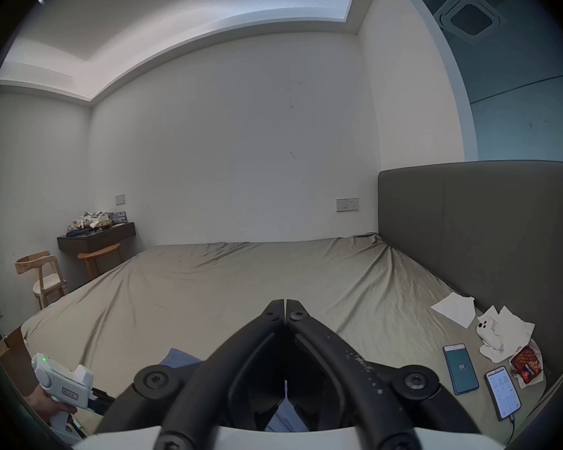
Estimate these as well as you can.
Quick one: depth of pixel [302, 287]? about 2.5 feet
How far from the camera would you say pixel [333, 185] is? about 4.4 feet
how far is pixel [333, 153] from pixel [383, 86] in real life about 2.1 feet
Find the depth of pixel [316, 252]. about 3.8 feet
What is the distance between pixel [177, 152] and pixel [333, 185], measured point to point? about 4.3 feet
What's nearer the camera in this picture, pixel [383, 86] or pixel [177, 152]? pixel [383, 86]
